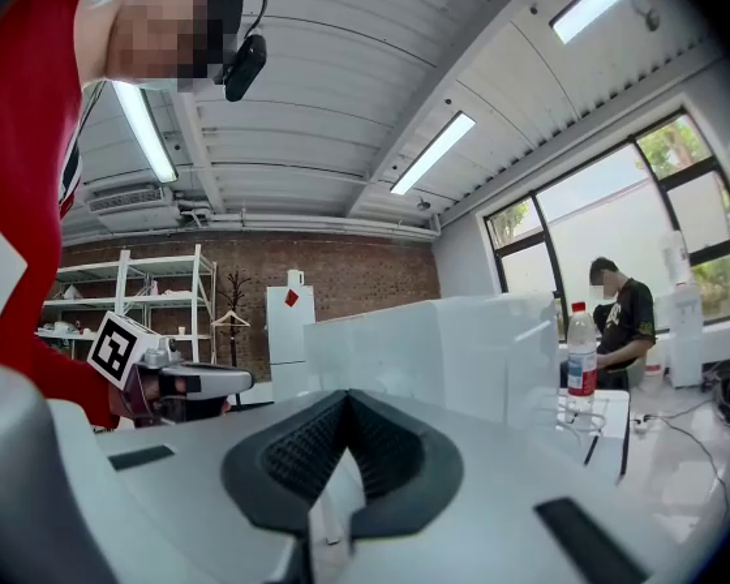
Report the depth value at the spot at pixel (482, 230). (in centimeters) roughly 293.1 centimeters
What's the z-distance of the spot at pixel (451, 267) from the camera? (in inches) roughly 135.5 inches
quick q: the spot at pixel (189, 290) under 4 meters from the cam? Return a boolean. true
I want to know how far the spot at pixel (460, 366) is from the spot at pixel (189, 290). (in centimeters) roughly 304.8 centimeters
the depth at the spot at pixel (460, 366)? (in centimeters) roughly 11.5 centimeters
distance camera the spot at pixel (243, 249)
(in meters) roughly 2.440 meters
